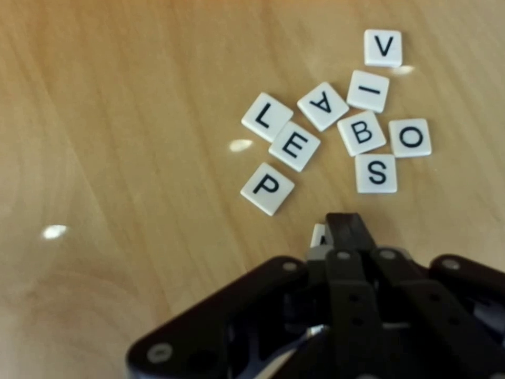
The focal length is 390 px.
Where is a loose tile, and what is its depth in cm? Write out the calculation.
Location: (334, 112)
Edge pixels: (307, 118), (338, 93)
Size in pixels = √((338 − 307)² + (118 − 93)²) = 40 px
Real size ≈ 2.0 cm
Depth = focal length × real size / size in pixels = 390 × 2.0 / 40 = 19.5 cm
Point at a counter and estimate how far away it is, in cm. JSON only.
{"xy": [94, 131], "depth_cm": 18.4}
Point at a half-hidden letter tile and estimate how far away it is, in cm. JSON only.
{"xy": [317, 235], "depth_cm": 17.9}
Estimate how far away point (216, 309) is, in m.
0.100
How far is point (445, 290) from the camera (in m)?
0.101
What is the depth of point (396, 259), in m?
0.126
